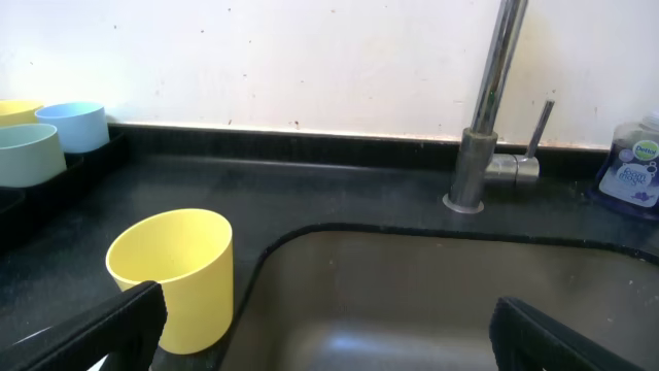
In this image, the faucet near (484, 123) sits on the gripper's right.
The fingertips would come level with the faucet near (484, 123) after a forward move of 29.1 centimetres.
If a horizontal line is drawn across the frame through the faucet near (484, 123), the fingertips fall below it.
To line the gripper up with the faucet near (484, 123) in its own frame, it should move 16.5 centimetres to the right and 3.4 centimetres down.
